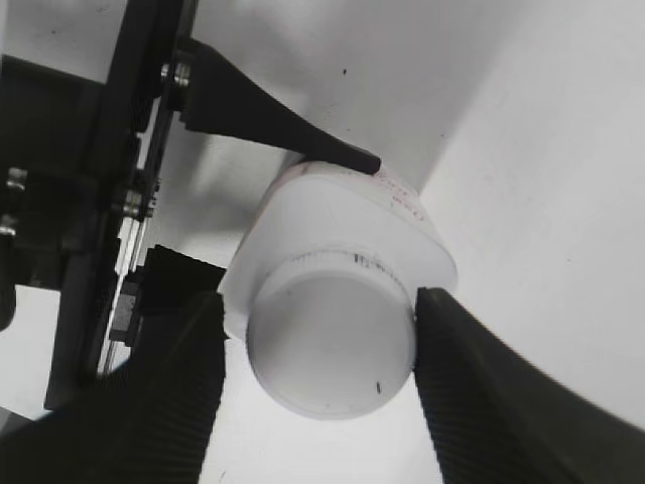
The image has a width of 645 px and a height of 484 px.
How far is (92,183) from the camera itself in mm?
126

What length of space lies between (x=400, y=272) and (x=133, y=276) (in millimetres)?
89

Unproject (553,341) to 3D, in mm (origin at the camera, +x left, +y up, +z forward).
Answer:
(-112, -58, 244)

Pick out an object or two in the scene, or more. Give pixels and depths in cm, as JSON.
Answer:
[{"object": "small round white screw cap", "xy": [332, 349], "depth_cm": 11.1}]

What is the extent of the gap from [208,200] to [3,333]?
130mm

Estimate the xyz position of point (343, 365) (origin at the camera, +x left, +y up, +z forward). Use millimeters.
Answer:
(-4, -32, 112)

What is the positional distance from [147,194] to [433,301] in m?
0.09

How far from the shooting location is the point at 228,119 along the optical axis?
0.15 metres

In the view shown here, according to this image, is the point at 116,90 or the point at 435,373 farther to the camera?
the point at 116,90

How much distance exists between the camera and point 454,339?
9.3 cm

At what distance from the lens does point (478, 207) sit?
22.3 centimetres

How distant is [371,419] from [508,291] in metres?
0.10

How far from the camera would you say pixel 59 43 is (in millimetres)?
204

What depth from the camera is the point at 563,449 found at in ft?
0.20

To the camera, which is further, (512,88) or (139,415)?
(512,88)

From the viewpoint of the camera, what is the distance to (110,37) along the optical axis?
203mm

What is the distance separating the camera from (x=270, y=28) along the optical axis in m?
0.20

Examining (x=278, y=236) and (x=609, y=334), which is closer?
(x=278, y=236)
